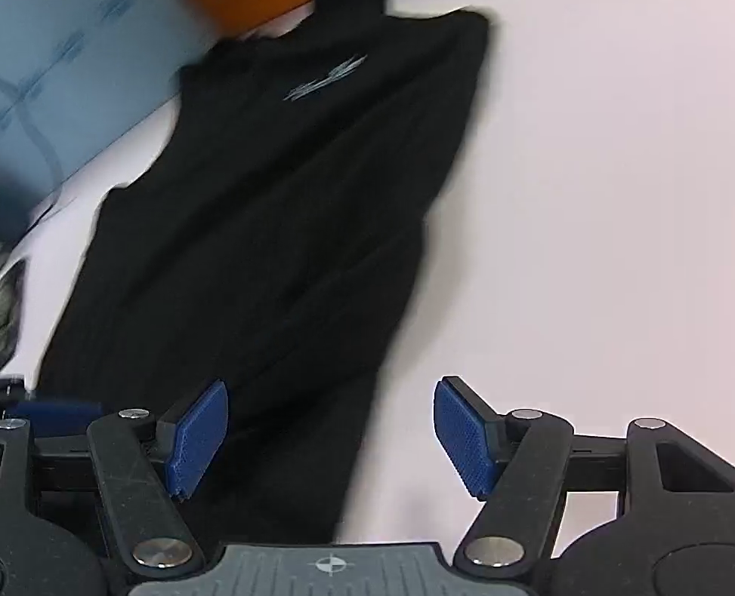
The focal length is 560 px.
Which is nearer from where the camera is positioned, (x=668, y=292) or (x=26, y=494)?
(x=26, y=494)

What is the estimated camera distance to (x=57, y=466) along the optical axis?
81 mm

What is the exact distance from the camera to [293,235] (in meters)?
0.34

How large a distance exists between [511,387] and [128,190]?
18.42 inches

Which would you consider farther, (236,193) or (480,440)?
(236,193)

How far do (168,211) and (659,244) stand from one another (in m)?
0.38

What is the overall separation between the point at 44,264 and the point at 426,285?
0.56 meters

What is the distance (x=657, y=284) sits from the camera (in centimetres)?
19.7

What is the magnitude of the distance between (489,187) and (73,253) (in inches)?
19.71

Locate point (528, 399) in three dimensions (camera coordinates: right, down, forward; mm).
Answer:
(60, 39, 205)

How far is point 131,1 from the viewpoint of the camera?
0.56 metres

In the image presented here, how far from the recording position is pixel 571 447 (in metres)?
0.09

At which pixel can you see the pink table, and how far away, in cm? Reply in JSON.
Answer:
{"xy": [685, 128], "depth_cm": 22.4}

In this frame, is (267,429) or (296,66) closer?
(267,429)

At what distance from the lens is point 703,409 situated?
16.3 centimetres

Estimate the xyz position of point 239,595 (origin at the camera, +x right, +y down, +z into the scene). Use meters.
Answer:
(-0.013, 0.032, 0.053)

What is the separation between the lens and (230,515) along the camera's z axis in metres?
0.24

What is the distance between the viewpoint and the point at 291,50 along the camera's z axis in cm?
48.6
